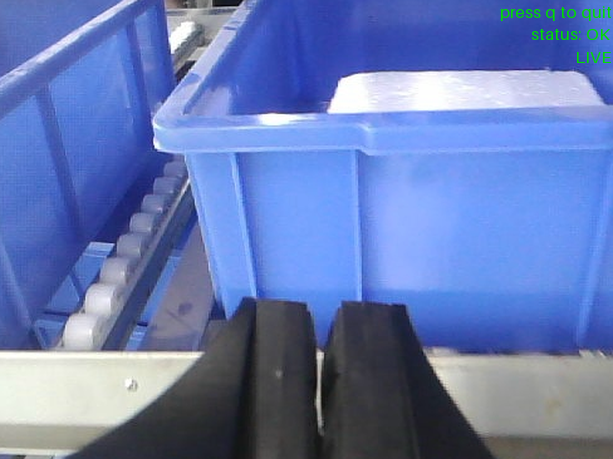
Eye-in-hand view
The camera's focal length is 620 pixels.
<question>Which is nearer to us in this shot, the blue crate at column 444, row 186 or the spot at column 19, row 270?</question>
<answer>blue crate at column 444, row 186</answer>
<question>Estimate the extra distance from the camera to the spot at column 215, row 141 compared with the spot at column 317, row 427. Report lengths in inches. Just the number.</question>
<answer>10.0</answer>
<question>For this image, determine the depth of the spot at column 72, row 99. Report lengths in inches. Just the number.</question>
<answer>19.6</answer>
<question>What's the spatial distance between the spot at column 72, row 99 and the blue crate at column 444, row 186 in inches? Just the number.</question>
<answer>12.4</answer>
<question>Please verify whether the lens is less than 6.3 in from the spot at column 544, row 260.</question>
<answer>Nope.</answer>
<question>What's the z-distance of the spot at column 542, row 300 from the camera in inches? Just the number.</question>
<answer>15.5</answer>
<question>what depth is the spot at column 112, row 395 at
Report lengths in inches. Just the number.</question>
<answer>17.6</answer>
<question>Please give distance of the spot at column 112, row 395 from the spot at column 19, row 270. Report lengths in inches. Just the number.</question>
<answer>4.3</answer>
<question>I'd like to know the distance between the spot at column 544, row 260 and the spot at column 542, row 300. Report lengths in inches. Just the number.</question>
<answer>1.2</answer>
